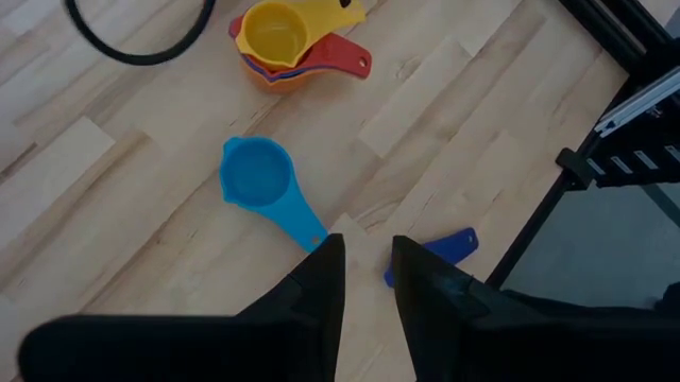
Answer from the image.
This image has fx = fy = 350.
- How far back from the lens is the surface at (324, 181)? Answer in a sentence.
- From the look of it, the surface at (324, 181) is 400 millimetres from the camera.
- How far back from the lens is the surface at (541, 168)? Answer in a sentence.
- From the look of it, the surface at (541, 168) is 462 millimetres from the camera.
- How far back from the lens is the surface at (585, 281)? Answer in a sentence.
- From the look of it, the surface at (585, 281) is 1474 millimetres from the camera.
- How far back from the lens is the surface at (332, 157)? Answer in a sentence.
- From the look of it, the surface at (332, 157) is 404 millimetres from the camera.
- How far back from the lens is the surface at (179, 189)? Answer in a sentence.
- From the look of it, the surface at (179, 189) is 368 millimetres from the camera.
